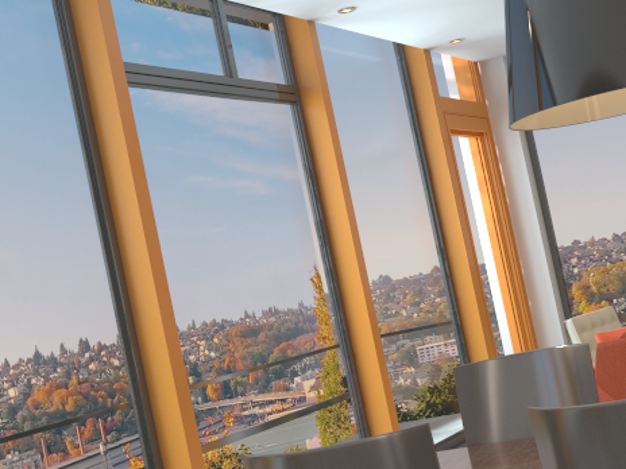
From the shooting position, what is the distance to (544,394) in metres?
3.88

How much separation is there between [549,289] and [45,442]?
20.4ft

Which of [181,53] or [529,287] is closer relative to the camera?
[181,53]

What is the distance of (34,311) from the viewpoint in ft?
18.1

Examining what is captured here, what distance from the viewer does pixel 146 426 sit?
5.98m

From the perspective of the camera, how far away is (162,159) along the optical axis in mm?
6610

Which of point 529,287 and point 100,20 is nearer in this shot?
point 100,20

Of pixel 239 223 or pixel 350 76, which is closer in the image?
pixel 239 223

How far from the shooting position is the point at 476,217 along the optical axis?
10299 mm

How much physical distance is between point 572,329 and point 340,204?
1767mm

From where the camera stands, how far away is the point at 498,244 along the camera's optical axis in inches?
419

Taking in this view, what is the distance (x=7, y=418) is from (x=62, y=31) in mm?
1987

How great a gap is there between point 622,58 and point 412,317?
6316 millimetres

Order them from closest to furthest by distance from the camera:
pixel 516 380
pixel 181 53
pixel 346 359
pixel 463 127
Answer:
pixel 516 380, pixel 181 53, pixel 346 359, pixel 463 127

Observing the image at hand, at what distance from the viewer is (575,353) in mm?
3780

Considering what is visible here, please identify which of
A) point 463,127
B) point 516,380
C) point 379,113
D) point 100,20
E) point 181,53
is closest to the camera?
point 516,380

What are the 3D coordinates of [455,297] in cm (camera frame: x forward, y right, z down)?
(967, 116, 51)

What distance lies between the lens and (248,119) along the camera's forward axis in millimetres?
7491

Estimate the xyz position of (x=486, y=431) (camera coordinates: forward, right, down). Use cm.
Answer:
(390, 57, 65)

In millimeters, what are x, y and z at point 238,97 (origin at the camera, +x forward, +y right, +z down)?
(7400, -452, -837)

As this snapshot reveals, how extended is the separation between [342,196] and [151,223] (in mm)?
2140

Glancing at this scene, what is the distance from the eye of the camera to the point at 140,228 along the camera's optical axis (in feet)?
19.7

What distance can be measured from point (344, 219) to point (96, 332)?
8.25 feet
